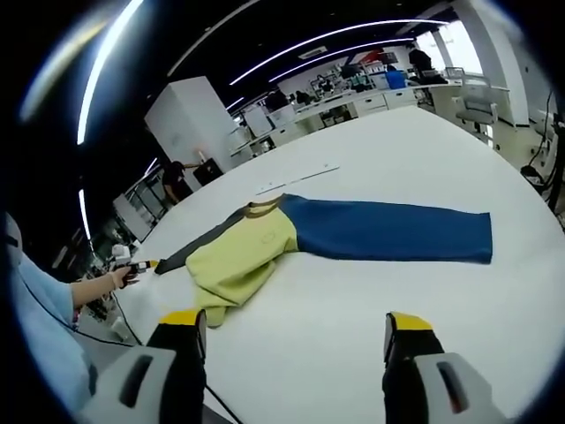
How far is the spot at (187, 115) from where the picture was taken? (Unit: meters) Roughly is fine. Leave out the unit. 2.12
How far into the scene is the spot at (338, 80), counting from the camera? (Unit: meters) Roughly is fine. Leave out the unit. 4.16
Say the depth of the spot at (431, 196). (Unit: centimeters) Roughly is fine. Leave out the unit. 25
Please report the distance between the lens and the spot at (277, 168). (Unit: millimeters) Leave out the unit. 756
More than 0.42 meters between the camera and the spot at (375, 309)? nope
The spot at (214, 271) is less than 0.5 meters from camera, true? yep
